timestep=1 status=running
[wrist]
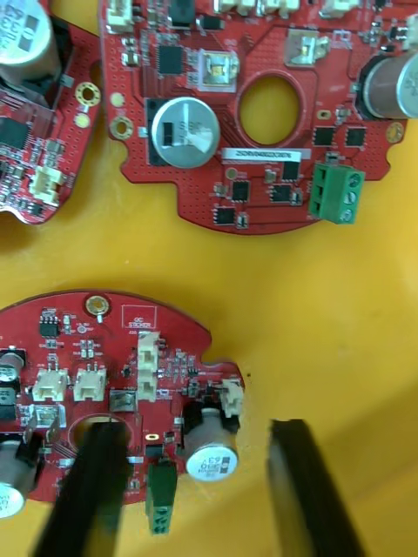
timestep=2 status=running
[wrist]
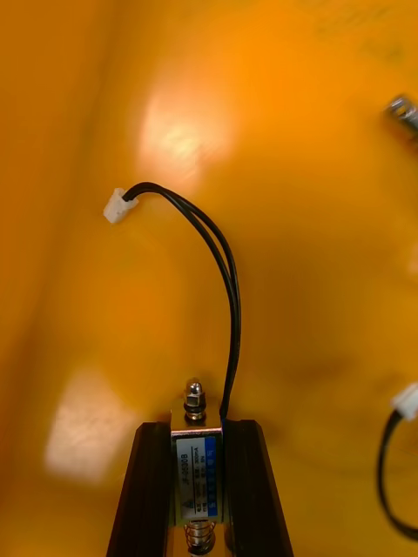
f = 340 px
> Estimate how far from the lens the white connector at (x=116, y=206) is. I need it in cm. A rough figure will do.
Close to 9cm.
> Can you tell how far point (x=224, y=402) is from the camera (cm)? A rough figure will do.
I'd say 10cm.
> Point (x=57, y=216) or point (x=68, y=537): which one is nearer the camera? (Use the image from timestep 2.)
Point (x=57, y=216) sits closer.
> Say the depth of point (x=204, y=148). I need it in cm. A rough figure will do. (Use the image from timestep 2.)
I'd say 9cm.
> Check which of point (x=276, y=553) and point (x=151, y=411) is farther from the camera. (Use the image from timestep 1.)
Point (x=276, y=553) is the more distant one.
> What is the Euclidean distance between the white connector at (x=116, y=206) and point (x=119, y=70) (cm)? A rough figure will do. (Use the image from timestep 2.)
3cm or so.
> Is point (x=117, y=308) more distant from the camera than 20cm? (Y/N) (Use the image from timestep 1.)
N
